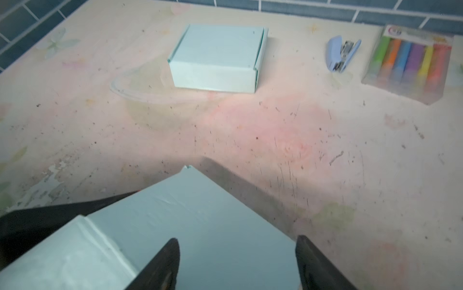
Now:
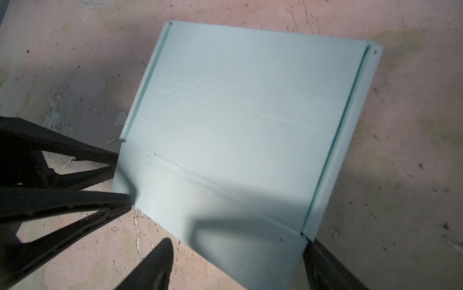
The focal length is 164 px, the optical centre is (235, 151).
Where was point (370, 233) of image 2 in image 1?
out of view
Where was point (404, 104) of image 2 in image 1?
[343, 257]
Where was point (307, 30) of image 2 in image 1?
[290, 184]
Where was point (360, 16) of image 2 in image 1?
[320, 187]
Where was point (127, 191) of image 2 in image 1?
moved
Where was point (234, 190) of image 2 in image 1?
out of view
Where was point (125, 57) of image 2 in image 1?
[146, 151]
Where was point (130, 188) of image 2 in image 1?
moved
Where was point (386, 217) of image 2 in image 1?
out of view
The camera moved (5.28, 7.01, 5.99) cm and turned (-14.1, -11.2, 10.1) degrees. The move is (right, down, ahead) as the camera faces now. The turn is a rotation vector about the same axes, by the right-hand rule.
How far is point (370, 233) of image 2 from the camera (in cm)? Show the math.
In image 1: out of view, so can't triangulate
Depth by eye ≈ 10.6 cm
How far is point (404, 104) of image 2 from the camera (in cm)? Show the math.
In image 1: (343, 257)
Lens distortion: small, but non-square pixels can throw off triangulation
Depth by eye ≈ 11.1 cm
